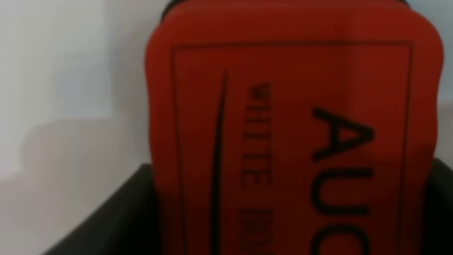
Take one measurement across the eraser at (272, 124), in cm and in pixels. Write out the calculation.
Actual size ≈ 5.0 cm
Edge pixels: (150, 124), (437, 124)
Apparent size = 437 - 150 = 287 px
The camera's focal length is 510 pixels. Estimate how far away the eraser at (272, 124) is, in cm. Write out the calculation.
Distance = focal length * actual size / apparent size = 510 * 5.0 / 287 = 8.9 cm
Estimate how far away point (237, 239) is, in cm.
9.4
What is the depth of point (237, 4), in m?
0.089
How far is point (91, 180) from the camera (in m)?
0.129
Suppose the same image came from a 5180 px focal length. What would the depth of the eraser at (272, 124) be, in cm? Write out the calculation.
Distance = focal length * actual size / apparent size = 5180 * 5.0 / 287 = 90.2 cm
